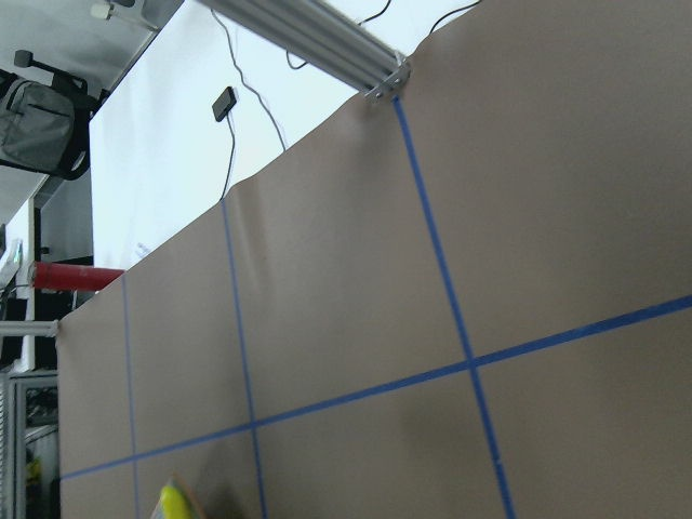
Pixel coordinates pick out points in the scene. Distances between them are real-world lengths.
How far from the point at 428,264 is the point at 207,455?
427mm

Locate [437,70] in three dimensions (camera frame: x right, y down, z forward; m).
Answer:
(0.107, -0.219, 0.584)

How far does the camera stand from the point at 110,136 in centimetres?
125.1

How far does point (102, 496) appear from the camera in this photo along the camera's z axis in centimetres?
83.4

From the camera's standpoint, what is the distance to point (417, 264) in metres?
0.559

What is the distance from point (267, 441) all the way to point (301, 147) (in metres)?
0.394

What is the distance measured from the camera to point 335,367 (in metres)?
0.603

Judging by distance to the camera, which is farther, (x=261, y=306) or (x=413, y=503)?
(x=261, y=306)

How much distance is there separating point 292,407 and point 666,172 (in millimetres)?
479

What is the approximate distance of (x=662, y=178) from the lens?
1.421 ft

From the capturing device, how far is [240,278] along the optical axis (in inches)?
28.54

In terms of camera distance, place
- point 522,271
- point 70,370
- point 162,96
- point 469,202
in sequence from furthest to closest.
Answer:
point 162,96 > point 70,370 > point 469,202 > point 522,271

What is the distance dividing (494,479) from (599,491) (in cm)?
9.1

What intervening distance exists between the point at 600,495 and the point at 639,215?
0.244 m

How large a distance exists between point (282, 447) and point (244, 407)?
0.274 ft

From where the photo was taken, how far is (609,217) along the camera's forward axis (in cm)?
45.3

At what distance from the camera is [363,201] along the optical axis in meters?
0.616

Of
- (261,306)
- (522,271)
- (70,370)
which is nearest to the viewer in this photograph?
(522,271)

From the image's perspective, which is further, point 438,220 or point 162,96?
point 162,96

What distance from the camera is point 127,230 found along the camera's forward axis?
1.129 m

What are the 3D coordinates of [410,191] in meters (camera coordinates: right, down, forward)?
(0.074, -0.077, 0.580)

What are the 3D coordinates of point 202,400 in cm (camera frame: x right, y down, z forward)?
(-21.0, 20.9, 73.0)
